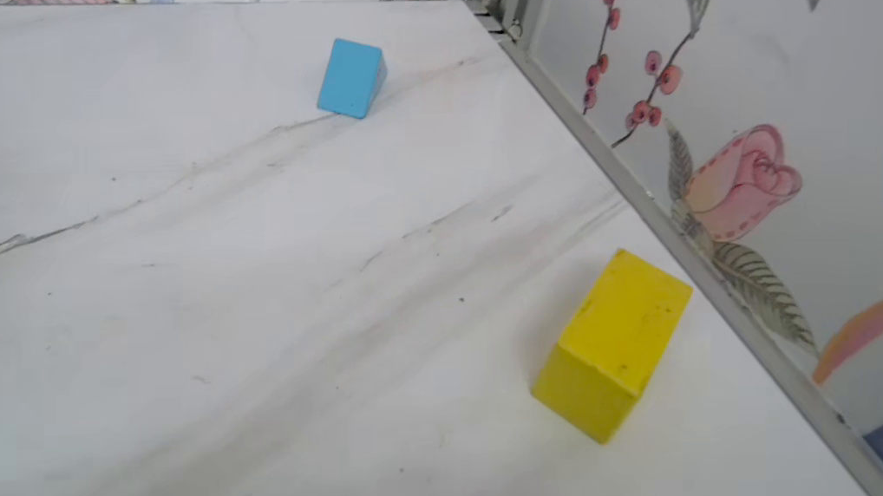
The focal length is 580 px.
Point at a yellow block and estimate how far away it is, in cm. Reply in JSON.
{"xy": [594, 378], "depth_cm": 19.1}
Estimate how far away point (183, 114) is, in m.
0.315
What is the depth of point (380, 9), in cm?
43.4
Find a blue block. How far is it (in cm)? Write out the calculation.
Location: (356, 68)
Edges: (345, 115), (362, 44)
Size in pixels = √((362 − 345)² + (115 − 44)²) = 73 px
Physical size ≈ 4.0 cm
Distance = focal length × physical size / size in pixels = 580 × 4.0 / 73 = 31.8 cm
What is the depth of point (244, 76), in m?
0.349
